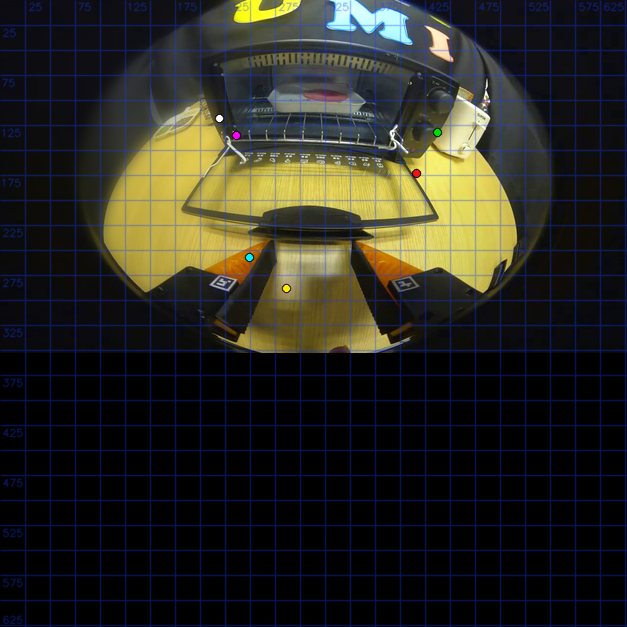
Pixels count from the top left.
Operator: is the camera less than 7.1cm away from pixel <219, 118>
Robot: no
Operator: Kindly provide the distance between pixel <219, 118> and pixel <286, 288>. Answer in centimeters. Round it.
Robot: 25cm
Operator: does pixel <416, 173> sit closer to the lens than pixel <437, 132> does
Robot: no
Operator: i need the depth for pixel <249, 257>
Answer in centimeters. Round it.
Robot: 11cm
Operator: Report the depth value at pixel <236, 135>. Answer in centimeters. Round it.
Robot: 20cm
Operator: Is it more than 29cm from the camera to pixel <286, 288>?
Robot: no
